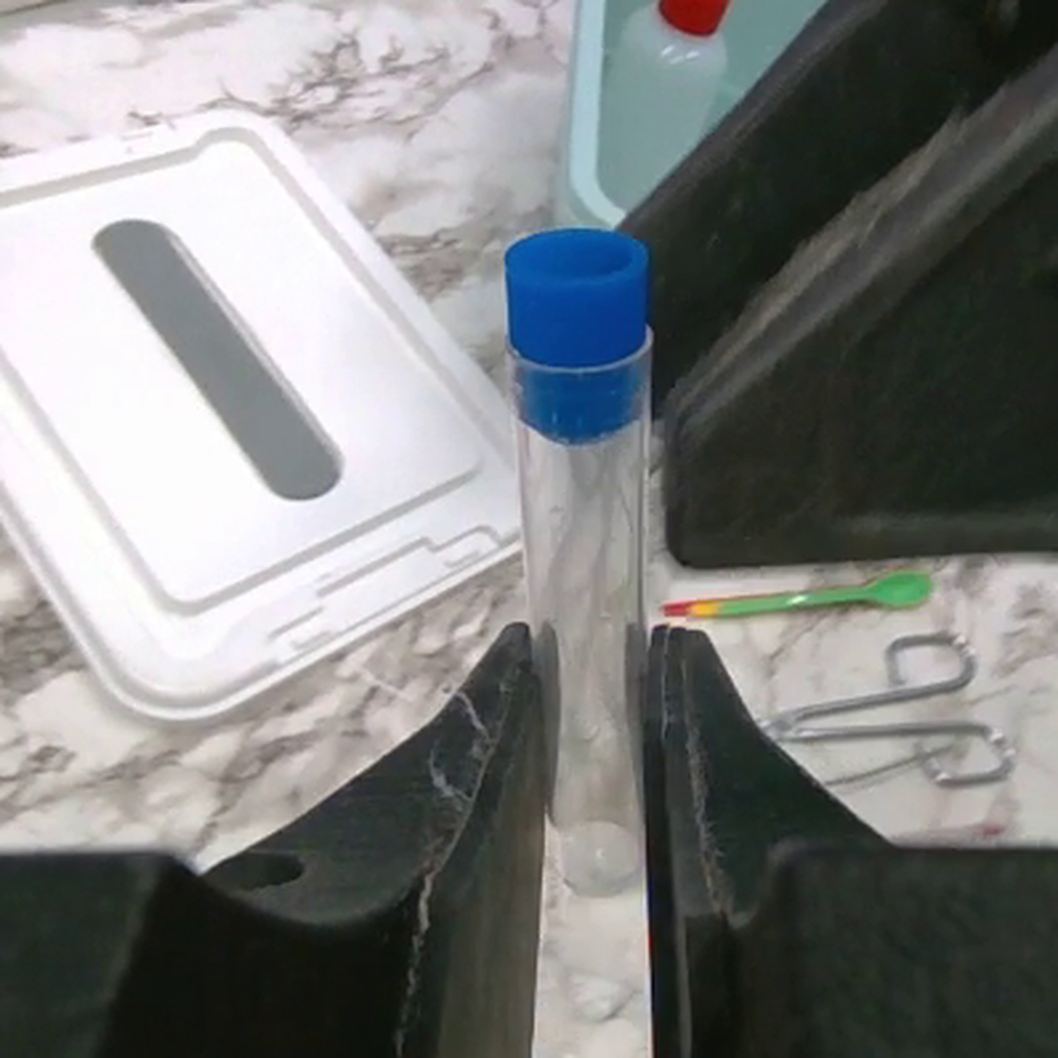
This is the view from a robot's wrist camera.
Scanning the picture right to left like Arabic text, which would you reach first, the blue cap at 572,267 or the white lid? Answer: the blue cap
To photograph it on a seamless paper sweep, which of the blue cap at 572,267 or the white lid would need the shorter sheet? Answer: the blue cap
At the same range, which of the blue cap at 572,267 or the white lid would return more points to a depth camera? Answer: the white lid
Suppose another picture is butted against this photo's left edge. Is the white lid nearer that shared border than the opposite edge? Answer: yes
Relative to the white lid, does the blue cap at 572,267 belong to the foreground or the background of the shot? Answer: the foreground
